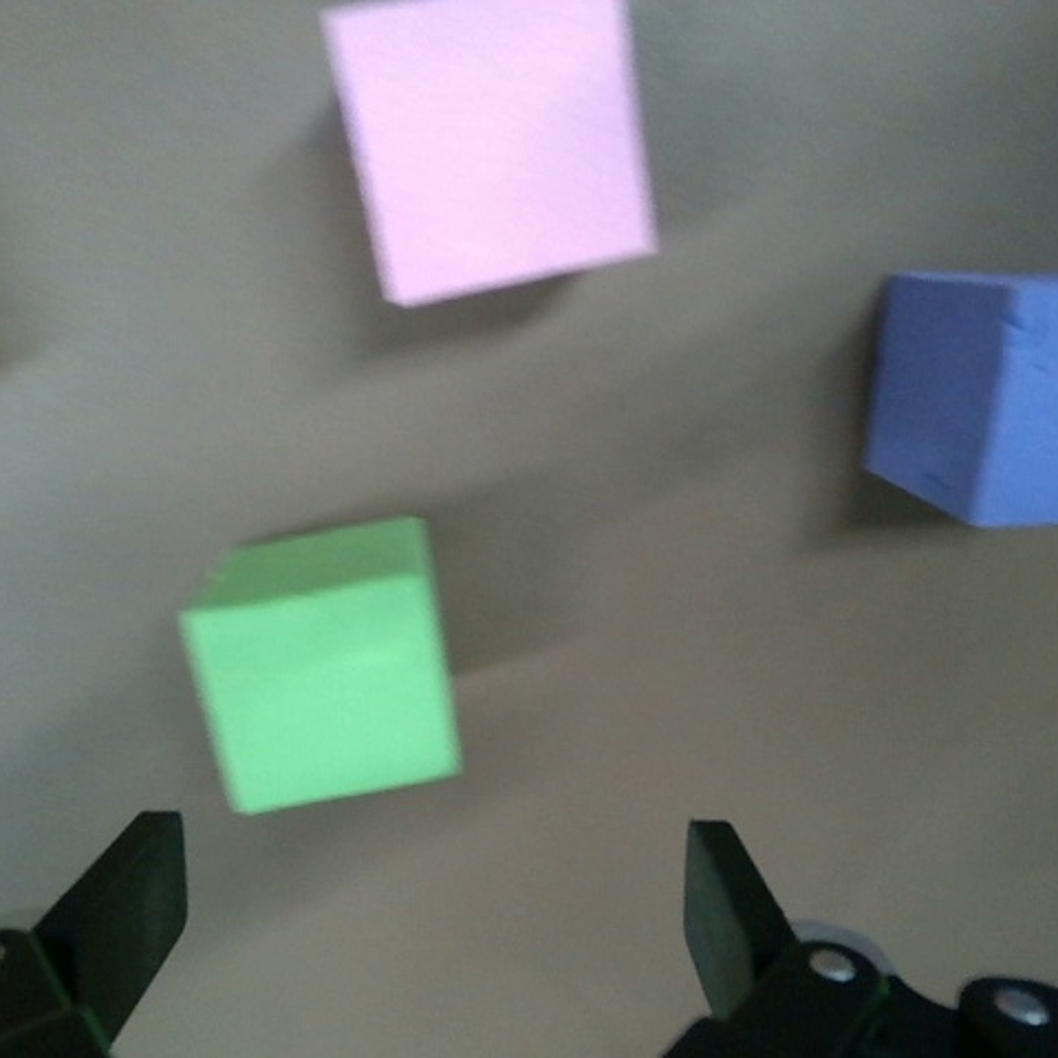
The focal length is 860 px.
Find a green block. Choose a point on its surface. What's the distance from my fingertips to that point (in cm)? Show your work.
Where the fingertips would meet: at (435, 862), depth ≈ 16.4 cm
Green block: at (314, 640), depth ≈ 21.8 cm
Forward = object depth − fingertip depth = 21.8 − 16.4 = 5.4 cm
Right of the fingertips ≈ -3.4 cm
Down from the fingertips ≈ -3.6 cm
Distance = √(forward² + right² + down²) = √(5.4² + (-3.4)² + (-3.6)²) = 7.3 cm
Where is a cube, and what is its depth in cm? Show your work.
Location: (1028, 406)
Edge pixels: (1027, 276), (1027, 523)
Span in pixels = 523 − 276 = 247 px
True span ≈ 6.4 cm
Distance from the camera = focal length × true span ÷ span in pixels = 860 × 6.4 ÷ 247 = 22.3 cm
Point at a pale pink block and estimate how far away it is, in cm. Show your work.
Location: (490, 109)
Edge pixels: (354, 160), (638, 104)
Span in pixels = √((638 − 354)² + (160 − 104)²) = 289 px
True span ≈ 6.2 cm
Distance from the camera = focal length × true span ÷ span in pixels = 860 × 6.2 ÷ 289 = 18.4 cm
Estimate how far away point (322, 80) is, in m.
0.231
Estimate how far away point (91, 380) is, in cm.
24.9
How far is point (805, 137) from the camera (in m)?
0.247
